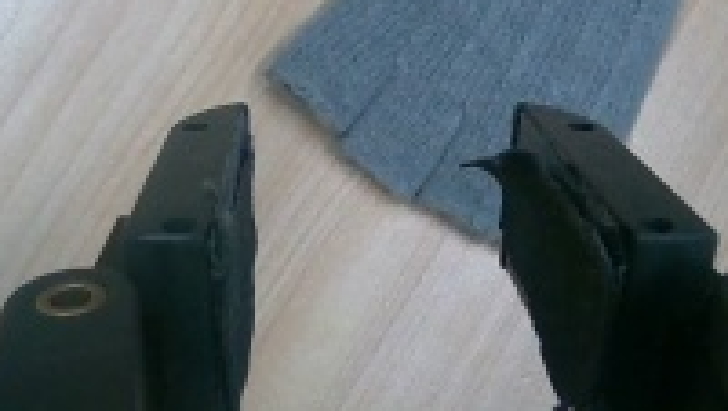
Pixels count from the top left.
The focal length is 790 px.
**Question:** Give the depth of point (x=485, y=9) relative to the camera. Reply in plain English.
**Answer:** Roughly 21 centimetres from the viewpoint.

**Question:** Point (x=722, y=285) or point (x=340, y=245), which one's closer? Reply in plain English.
**Answer:** Should be point (x=722, y=285).

**Question:** How far apart are point (x=485, y=9) and point (x=340, y=245) in real space, point to point? Reply in plain English.
**Answer:** The distance is about 7 centimetres.

